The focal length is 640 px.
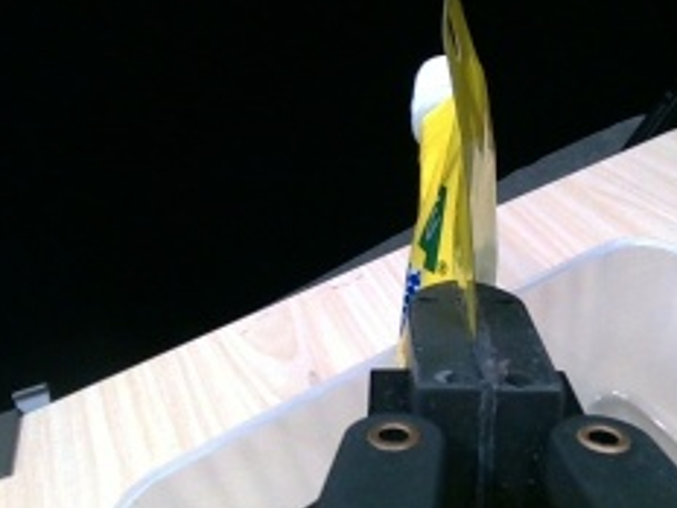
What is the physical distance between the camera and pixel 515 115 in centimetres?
109.3

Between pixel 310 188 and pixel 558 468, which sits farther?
pixel 310 188

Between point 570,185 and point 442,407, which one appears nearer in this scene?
point 442,407

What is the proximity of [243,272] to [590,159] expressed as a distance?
0.722 metres

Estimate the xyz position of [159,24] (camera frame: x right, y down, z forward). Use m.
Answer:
(-0.206, -0.266, 0.774)

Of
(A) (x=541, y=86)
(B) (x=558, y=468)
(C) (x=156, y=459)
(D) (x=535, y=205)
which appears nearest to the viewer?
(B) (x=558, y=468)

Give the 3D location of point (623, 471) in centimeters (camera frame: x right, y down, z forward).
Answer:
(2.9, 2.2, 6.0)

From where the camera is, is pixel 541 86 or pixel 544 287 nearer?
pixel 544 287

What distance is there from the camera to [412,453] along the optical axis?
0.065 m

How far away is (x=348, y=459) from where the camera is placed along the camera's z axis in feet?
0.213

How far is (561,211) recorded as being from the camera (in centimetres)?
41.6

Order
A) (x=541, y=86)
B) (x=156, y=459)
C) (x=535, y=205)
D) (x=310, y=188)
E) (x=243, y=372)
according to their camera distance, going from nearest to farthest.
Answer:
(x=156, y=459)
(x=243, y=372)
(x=535, y=205)
(x=310, y=188)
(x=541, y=86)

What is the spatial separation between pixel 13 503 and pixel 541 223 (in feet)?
1.117

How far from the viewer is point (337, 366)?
350mm

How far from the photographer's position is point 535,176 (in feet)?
3.889

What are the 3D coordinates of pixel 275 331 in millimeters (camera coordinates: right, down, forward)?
(-36, 46, 381)

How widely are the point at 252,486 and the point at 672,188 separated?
0.342 metres

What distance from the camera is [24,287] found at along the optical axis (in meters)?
0.860

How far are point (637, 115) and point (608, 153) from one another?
0.093 meters

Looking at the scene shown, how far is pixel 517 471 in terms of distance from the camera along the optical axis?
75 mm

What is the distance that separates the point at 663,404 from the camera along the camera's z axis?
278 millimetres

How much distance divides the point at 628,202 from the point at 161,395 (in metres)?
0.317

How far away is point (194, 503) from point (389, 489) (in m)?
0.182
